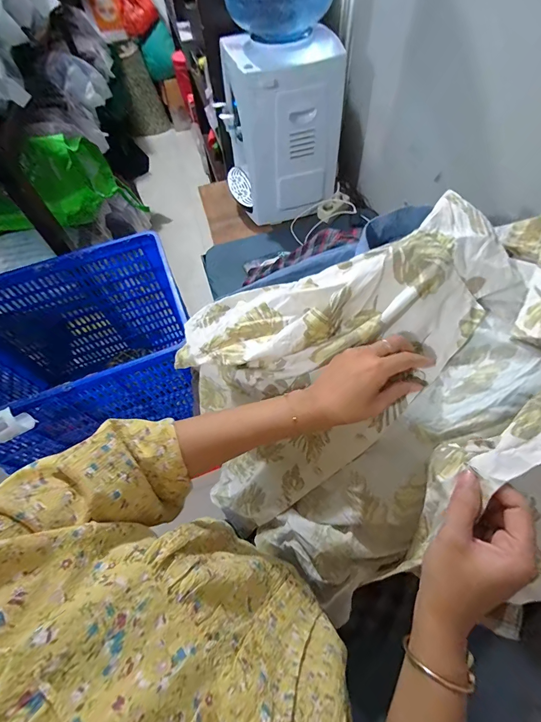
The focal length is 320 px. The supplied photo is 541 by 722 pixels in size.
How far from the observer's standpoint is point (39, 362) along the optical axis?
1104 millimetres

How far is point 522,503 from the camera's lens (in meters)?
0.25

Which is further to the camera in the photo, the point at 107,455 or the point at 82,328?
the point at 82,328

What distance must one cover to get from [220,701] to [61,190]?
129.3 centimetres

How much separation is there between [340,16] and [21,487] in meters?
1.40

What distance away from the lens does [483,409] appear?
1.077ft

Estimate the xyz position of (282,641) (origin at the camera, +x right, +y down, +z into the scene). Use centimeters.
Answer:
(1.1, 25.2, 29.0)

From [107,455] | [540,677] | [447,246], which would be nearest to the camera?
[107,455]

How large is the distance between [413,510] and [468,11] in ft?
2.98

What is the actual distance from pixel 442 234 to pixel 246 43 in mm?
907

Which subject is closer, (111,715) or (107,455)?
(111,715)

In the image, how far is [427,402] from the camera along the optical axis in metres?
0.36

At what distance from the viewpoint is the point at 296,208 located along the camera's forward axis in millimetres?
1099

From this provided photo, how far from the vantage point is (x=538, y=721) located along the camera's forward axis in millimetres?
456

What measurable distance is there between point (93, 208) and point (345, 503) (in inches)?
50.02

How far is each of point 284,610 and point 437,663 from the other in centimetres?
14.2

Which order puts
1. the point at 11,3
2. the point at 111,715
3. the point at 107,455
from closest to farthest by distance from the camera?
the point at 111,715 → the point at 107,455 → the point at 11,3

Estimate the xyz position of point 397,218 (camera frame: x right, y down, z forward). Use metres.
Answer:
(0.174, -0.195, 0.442)

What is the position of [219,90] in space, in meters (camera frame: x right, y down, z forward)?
(-0.167, -0.888, 1.058)

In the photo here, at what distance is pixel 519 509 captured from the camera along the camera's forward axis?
0.798ft

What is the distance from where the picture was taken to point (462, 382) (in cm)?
34.4

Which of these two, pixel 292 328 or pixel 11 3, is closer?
pixel 292 328

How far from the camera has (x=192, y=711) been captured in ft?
0.62
